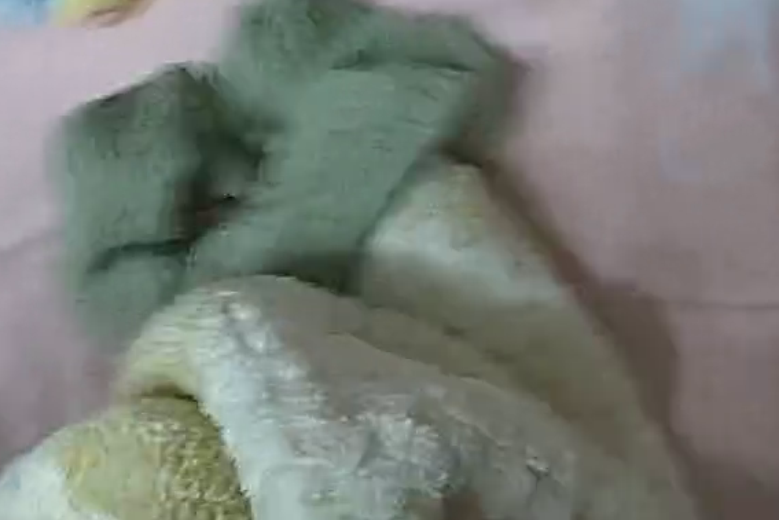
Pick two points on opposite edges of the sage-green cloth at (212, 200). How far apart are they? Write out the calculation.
Real span ≈ 9.1 cm
Endpoints: (72, 292), (473, 30)
Span in pixels = √((473 − 72)² + (292 − 30)²) = 479 px
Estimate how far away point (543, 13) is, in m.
0.14
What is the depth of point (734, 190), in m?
0.12
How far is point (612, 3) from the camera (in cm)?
13.5
